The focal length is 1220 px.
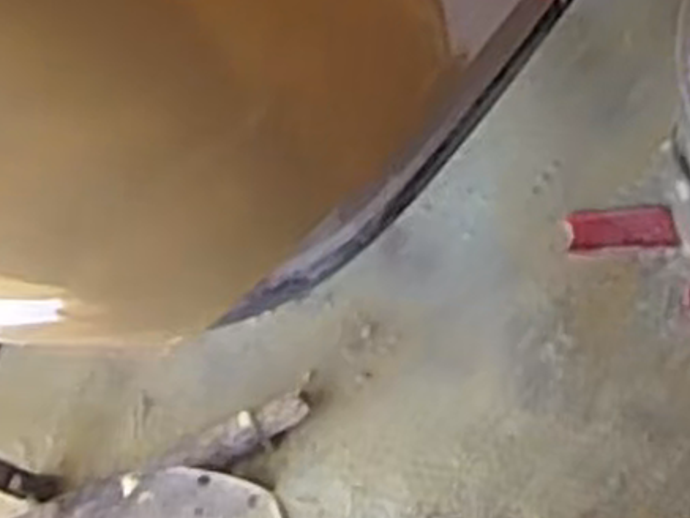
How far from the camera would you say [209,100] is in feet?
1.18

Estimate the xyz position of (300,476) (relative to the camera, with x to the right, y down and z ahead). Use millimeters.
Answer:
(-35, 170, 956)

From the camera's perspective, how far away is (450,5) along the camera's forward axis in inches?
17.01

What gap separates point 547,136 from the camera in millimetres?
1023

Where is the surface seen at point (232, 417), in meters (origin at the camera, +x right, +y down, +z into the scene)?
(-0.086, 0.124, 0.961)

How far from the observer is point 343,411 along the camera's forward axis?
3.180ft

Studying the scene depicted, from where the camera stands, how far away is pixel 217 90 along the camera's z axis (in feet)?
1.17

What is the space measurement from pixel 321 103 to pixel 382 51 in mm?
28

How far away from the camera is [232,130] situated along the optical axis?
1.239 ft

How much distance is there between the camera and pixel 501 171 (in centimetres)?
101.1

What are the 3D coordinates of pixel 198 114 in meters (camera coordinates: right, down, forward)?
(-0.040, -0.040, 0.360)

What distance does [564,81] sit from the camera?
1042 millimetres

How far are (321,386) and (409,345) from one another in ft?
0.26

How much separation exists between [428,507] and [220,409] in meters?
0.18

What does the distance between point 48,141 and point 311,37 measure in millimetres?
82

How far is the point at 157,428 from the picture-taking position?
993 millimetres

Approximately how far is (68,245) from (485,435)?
606 millimetres
